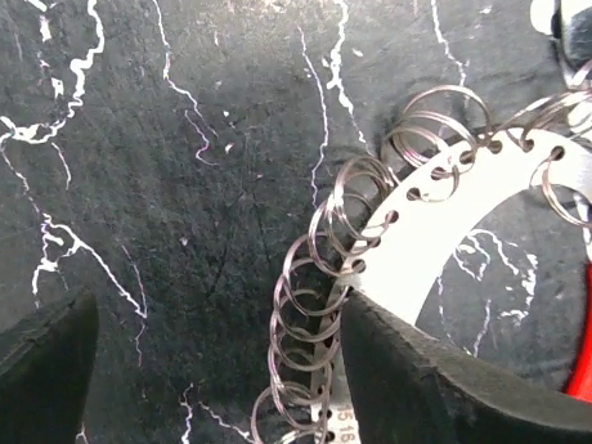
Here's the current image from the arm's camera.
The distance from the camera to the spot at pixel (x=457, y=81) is fifteen centimetres.
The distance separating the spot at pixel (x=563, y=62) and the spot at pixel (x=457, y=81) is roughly three centimetres.
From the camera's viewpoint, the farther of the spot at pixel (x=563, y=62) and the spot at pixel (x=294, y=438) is the spot at pixel (x=294, y=438).
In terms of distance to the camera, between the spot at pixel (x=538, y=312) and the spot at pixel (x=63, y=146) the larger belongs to the spot at pixel (x=538, y=312).
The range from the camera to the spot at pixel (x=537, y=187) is sixteen centimetres.
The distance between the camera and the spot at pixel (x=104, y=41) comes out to fourteen centimetres.
